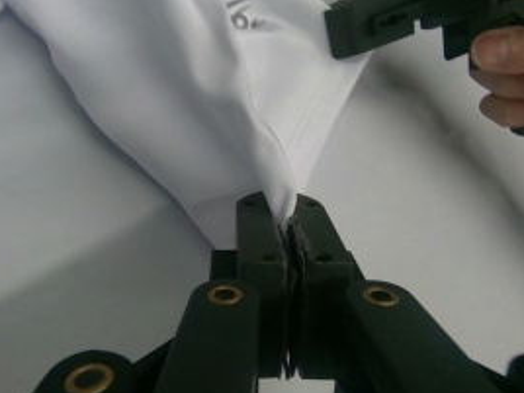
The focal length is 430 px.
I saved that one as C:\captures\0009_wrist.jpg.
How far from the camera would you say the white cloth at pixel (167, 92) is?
About 4.5 inches.
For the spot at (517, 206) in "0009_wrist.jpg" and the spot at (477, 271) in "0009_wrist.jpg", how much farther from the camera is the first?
About 3.0 inches.
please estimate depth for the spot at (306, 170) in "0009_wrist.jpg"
About 6.8 inches.
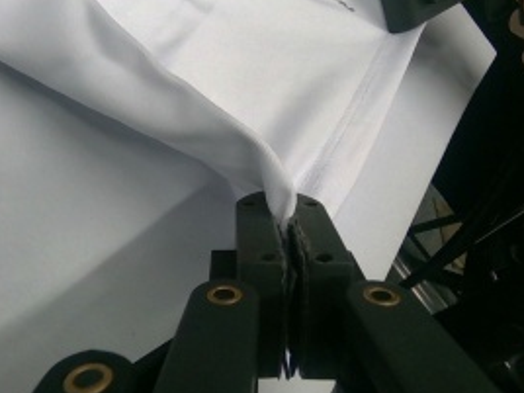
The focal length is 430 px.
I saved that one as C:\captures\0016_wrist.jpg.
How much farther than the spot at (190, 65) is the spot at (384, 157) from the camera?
About 2.4 inches.
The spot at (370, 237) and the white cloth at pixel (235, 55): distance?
About 3.3 inches.
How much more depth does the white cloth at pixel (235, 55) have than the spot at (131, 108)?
About 2.1 inches.
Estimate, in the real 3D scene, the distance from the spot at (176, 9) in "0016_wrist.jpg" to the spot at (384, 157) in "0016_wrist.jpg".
About 4.2 inches.
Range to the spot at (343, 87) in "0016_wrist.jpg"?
About 7.5 inches.
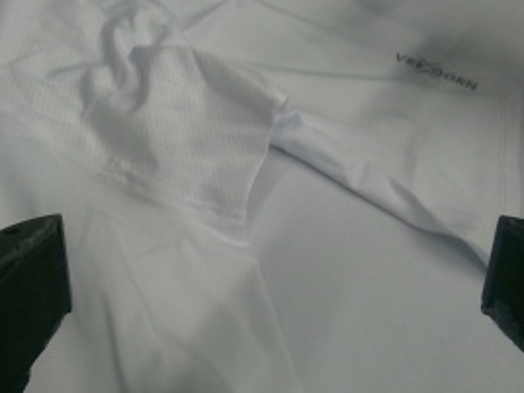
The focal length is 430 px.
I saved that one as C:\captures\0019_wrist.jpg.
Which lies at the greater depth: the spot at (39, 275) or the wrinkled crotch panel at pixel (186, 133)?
The wrinkled crotch panel at pixel (186, 133).
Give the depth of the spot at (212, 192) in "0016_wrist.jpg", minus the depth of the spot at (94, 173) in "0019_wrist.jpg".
-3.1 inches.
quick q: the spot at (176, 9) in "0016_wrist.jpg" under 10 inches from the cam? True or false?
True.
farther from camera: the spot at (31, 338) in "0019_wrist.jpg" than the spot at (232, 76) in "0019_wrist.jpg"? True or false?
False.
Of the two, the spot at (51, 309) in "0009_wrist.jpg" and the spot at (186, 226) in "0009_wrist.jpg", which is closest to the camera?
The spot at (51, 309) in "0009_wrist.jpg".
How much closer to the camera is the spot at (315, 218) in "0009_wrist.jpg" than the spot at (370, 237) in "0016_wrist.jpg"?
2.5 inches.
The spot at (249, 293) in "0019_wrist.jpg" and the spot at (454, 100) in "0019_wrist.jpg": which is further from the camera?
The spot at (454, 100) in "0019_wrist.jpg".
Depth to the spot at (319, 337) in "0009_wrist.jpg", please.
About 3.1 inches.
